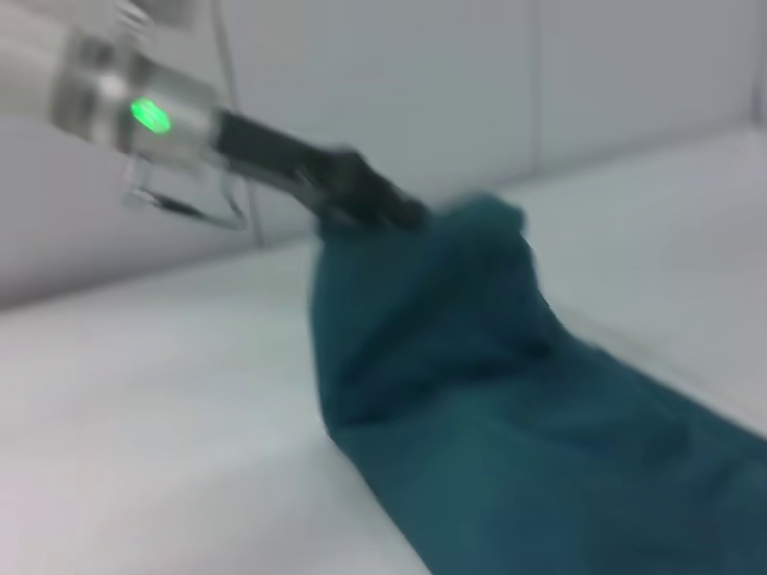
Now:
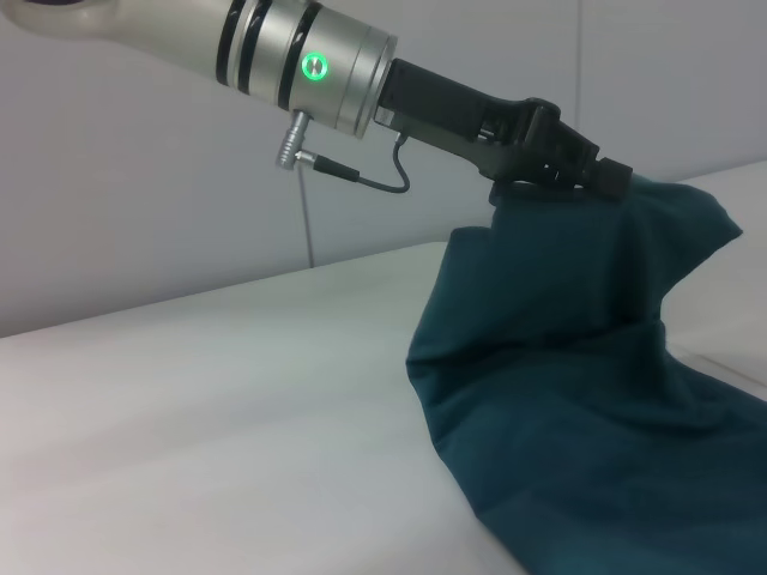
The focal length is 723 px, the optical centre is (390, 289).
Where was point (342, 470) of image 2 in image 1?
[277, 504]
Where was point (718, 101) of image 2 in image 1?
[688, 94]
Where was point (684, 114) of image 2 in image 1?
[654, 108]
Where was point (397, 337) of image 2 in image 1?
hidden
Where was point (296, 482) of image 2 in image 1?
[227, 518]
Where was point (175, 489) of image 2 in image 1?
[97, 525]
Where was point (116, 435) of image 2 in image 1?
[40, 459]
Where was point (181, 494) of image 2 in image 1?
[103, 530]
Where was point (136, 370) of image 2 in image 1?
[68, 382]
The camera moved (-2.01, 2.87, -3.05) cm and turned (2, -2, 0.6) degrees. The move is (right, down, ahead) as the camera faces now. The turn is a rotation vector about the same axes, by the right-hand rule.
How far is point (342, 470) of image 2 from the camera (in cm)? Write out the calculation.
Match in image 1: (277, 504)
Lens distortion: small
With the camera's turn undone = (277, 504) rotated by (-2, 2, -0.6) degrees = (304, 532)
Disparity in y = 532 − 470 = 62 px
Pixels from centre = 532 − 289 = 243 px
Depth = (focal length × move down − pixels from centre × move ahead) / disparity = (723 × 2.87 − 243 × (-3.05)) / 62 = (2075.01 − (-741.15)) / 62 = 2816.16 / 62 = 45.4 cm
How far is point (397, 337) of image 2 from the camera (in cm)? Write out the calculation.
Match in image 1: hidden, so can't triangulate
Depth by eye ≈ 63.7 cm
